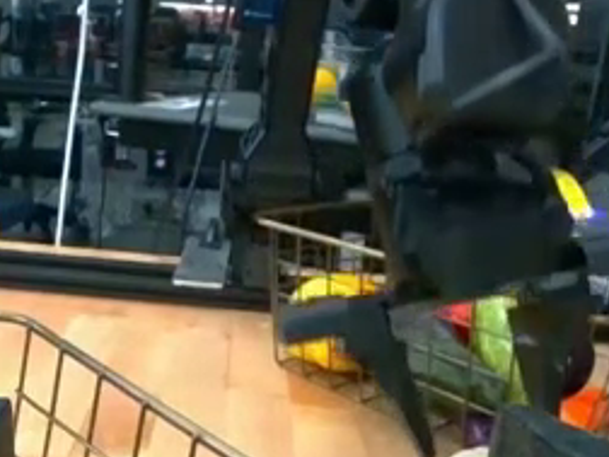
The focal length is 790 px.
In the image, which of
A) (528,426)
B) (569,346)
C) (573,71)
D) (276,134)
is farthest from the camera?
(276,134)

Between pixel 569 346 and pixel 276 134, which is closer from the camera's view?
pixel 569 346

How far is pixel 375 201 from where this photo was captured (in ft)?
1.368

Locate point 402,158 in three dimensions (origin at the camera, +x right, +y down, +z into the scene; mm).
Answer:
(45, -33, 390)

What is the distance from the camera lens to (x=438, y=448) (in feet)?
1.779

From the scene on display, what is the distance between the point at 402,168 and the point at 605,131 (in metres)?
0.483

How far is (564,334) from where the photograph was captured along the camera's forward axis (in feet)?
1.317

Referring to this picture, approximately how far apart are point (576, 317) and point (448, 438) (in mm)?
187

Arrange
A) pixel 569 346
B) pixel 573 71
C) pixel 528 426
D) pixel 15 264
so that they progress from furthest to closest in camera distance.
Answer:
pixel 15 264, pixel 569 346, pixel 573 71, pixel 528 426

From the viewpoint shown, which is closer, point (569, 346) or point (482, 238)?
point (482, 238)

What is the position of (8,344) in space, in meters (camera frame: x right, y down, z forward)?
(-0.252, 0.098, 0.634)

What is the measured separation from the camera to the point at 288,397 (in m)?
0.596

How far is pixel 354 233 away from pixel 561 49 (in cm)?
43.3

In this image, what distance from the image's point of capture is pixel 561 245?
0.358m

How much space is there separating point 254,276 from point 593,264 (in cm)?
45.1

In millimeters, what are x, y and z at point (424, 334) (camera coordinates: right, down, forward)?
(81, 75, 559)

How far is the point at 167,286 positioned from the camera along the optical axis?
2.620 ft

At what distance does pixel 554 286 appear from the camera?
39.3 cm

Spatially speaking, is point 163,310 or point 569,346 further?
point 163,310

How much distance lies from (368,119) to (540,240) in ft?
0.359

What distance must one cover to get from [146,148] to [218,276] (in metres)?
0.447

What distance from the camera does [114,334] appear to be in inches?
27.09

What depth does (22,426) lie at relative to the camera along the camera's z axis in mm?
499
